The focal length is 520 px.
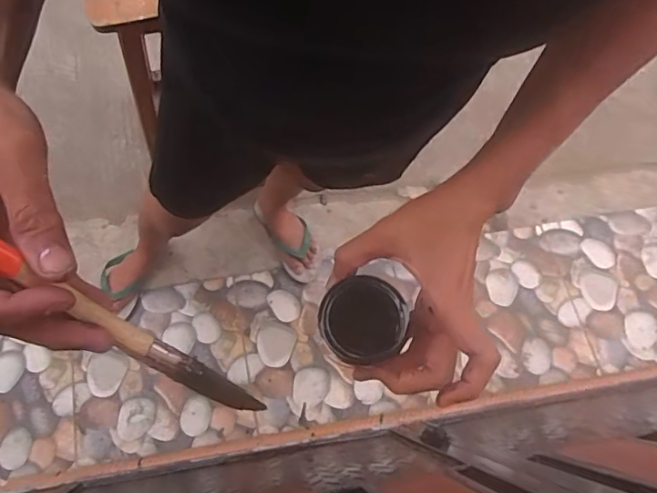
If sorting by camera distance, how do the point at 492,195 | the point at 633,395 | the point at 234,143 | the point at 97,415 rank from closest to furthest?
1. the point at 492,195
2. the point at 234,143
3. the point at 97,415
4. the point at 633,395

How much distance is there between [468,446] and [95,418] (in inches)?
34.41

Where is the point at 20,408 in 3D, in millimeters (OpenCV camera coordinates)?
(-705, 371, 1100)

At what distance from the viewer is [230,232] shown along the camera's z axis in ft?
4.38

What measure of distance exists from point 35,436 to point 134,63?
848mm

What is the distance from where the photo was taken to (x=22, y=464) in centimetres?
105.8

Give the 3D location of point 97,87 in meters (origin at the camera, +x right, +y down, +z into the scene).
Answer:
(-0.582, -0.399, 1.253)

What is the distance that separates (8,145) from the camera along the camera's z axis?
0.637ft

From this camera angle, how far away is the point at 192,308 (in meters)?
1.24

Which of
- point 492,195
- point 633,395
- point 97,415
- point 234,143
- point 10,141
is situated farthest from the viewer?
point 633,395

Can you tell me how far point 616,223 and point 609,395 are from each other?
45.2 cm

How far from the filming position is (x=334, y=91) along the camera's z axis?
424 mm

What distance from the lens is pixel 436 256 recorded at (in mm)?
339

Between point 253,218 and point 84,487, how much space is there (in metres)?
0.73

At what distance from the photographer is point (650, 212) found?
4.879 feet

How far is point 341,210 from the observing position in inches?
53.93

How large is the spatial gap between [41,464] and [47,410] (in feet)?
0.38

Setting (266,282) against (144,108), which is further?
(266,282)

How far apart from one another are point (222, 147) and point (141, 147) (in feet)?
2.94

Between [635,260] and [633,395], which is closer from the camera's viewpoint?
[633,395]

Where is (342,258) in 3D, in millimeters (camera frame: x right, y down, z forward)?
(7, 8, 346)

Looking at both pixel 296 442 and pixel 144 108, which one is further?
pixel 296 442

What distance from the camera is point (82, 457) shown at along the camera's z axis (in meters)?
1.07
